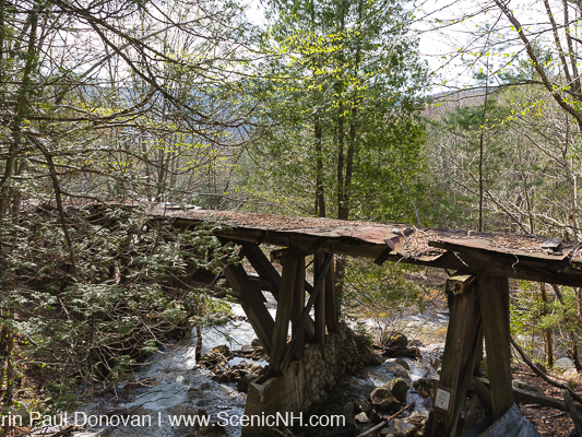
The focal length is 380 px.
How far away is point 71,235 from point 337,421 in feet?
14.3

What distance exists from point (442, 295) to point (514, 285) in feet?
7.87

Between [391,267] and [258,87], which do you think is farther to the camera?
[391,267]

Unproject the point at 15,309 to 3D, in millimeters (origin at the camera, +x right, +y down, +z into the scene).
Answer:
(-2281, 755, 3122)

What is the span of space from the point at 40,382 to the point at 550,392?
7.18m

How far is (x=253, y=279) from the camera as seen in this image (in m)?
5.71

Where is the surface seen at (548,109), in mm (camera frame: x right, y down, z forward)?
(5737, -2421, 8503)

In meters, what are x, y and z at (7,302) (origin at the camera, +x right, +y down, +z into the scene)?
(-1.78, 0.52, 2.36)

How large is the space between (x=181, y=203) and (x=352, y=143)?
19.7 ft

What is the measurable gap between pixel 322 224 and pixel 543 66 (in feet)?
12.3

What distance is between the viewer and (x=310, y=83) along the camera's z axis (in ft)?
24.9

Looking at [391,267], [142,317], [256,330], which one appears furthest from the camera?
[391,267]

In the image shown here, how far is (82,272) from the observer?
2.86 metres

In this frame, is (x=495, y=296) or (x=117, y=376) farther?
(x=495, y=296)

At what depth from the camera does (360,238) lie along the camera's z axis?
370 centimetres

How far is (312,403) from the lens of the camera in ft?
19.2

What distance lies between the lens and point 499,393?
337 centimetres

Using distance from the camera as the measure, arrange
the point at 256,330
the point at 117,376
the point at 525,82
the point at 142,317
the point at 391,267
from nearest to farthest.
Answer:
the point at 117,376, the point at 142,317, the point at 525,82, the point at 256,330, the point at 391,267

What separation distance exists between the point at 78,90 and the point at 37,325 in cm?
181

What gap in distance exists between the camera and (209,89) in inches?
123

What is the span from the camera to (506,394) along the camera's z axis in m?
3.35

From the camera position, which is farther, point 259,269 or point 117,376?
point 259,269

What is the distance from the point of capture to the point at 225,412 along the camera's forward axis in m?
5.81
